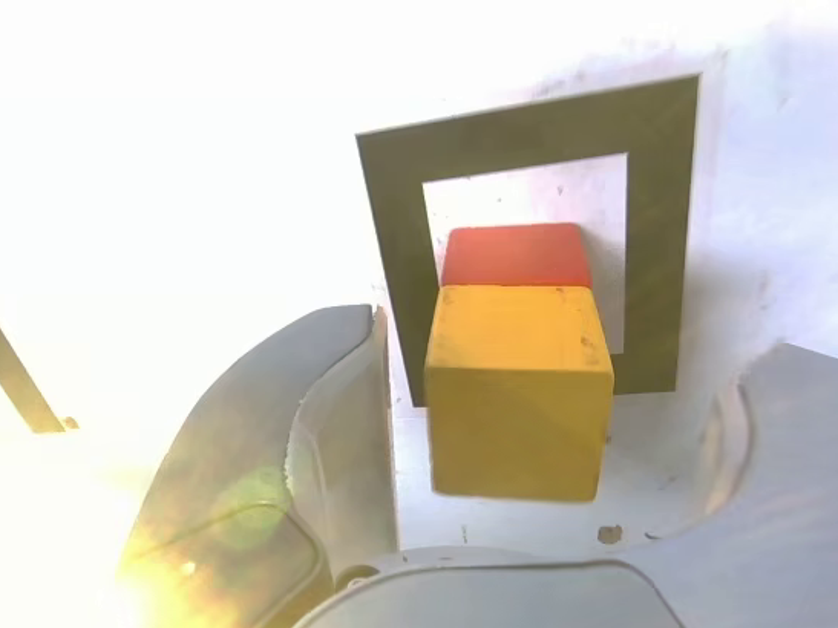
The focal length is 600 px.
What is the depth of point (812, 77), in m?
0.16
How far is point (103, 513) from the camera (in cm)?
31.6
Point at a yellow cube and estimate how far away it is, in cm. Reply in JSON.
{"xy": [518, 368], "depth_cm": 13.1}
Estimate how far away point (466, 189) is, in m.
0.19
